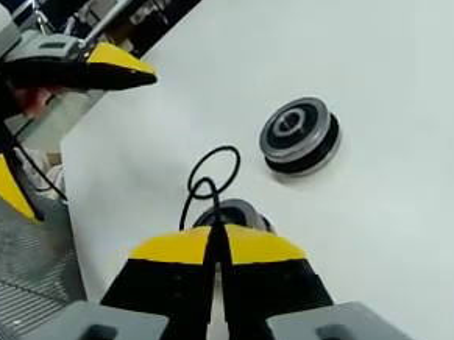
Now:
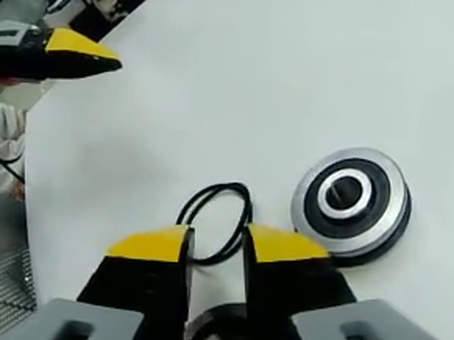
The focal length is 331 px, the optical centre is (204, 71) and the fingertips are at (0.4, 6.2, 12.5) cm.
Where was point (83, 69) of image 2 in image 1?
[123, 81]
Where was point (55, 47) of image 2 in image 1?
[96, 60]
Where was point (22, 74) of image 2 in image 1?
[69, 84]
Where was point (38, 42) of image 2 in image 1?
[81, 55]
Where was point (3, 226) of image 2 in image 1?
[58, 226]
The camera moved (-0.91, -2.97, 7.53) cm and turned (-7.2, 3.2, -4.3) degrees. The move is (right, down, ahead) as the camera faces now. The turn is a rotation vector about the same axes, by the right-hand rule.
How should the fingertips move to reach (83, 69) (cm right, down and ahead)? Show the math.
Same point in image 1: (123, 81)
Lens distortion: small
Without the rotation = (123, 81) rotated by (7.2, -3.2, 4.3) degrees = (104, 32)
Shift in y = 32 - 69 = -37 px
Pixels from centre = 32 - 71 = -39 px
Depth = (focal length × move down - pixels from centre × move ahead) / shift = (331 × (-2.97) - (-39) × 7.53) / (-37) = (-983.07 - (-293.67)) / (-37) = -689.4 / (-37) = 18.6 cm
Right of the camera ≈ -7.1 cm
Down from the camera ≈ -0.1 cm
Offset = (right, down, depth) - fingertips = (-7.1, -0.1, 18.6) - (0.4, 6.2, 12.5) = (-7.5, -6.3, 6.1) cm
Between the fingers? no
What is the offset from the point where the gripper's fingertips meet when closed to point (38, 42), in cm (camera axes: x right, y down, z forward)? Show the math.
Same point in image 1: (81, 55)
Lens distortion: too large to triangulate
Estimated depth ≈ 18.9 cm
Right of the camera ≈ -10.5 cm
Down from the camera ≈ -1.8 cm
Offset = (right, down, depth) - fingertips = (-10.5, -1.8, 18.9) - (0.4, 6.2, 12.5) = (-10.9, -8.0, 6.4) cm
Between the fingers? no
